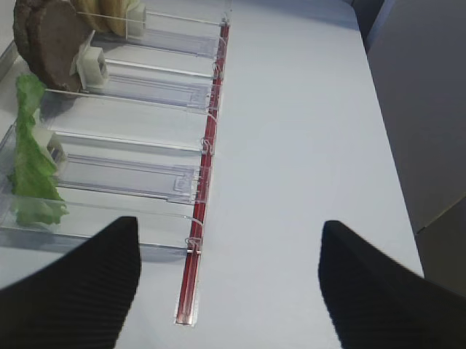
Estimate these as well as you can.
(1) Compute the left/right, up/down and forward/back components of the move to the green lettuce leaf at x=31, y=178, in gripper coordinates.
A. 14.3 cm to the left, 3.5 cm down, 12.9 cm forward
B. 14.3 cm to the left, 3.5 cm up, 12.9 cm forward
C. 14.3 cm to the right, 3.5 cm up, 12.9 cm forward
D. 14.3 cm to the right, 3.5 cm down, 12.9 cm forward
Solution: A
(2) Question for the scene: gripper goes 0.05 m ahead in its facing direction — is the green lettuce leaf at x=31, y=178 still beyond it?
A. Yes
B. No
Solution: A
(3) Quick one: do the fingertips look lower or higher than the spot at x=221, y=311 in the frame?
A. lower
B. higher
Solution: B
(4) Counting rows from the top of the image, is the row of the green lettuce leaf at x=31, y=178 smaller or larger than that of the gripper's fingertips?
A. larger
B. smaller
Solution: B
